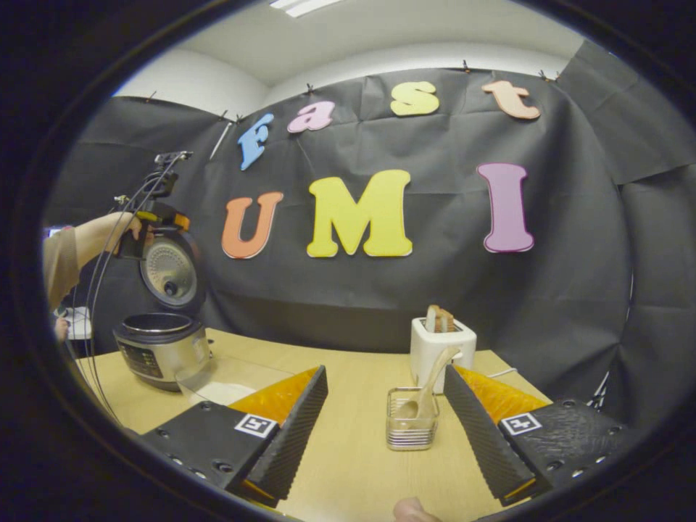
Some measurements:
- What's the distance to pixel [370, 253] from the camera position in millimetres?
- Somewhere near 716 mm.
- Hey, which is nearer the camera, the wooden spoon near [429, 387] or pixel [382, 399]?
- That's the wooden spoon near [429, 387].
- Find the depth of pixel [544, 183]. I need it in millimetres.
- I'd estimate 499 mm.
- Check: the chopstick holder near [413, 421] nearer than 100 mm to camera?
- no
- Out of the desk near [356, 449] and pixel [391, 101], which is closer in?
- The desk near [356, 449] is closer to the camera.
